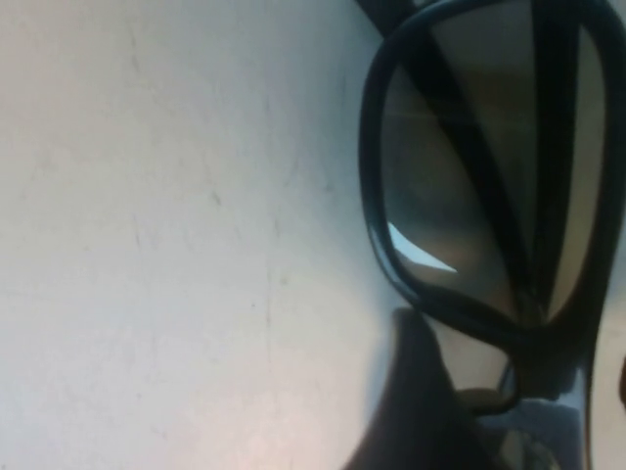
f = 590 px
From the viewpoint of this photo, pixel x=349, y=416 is 15 cm away.
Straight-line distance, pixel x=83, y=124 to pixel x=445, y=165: 8 cm.
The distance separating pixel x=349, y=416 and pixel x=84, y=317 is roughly 7 cm.
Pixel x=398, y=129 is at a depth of 13 cm.
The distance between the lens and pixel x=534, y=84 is 13 cm.
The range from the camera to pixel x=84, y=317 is 14 cm.
